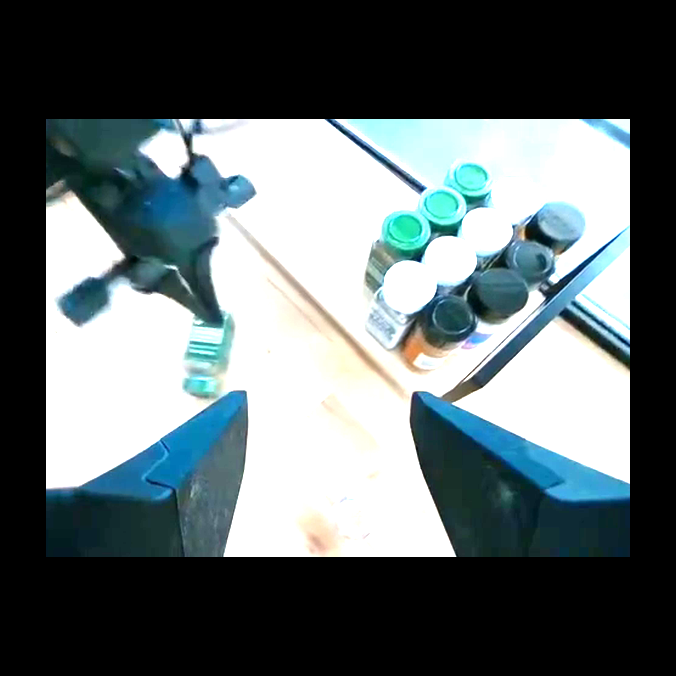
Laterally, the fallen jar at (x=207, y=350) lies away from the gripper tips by 11.2cm to the left.
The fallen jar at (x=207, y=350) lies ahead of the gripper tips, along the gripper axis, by 32.4cm.
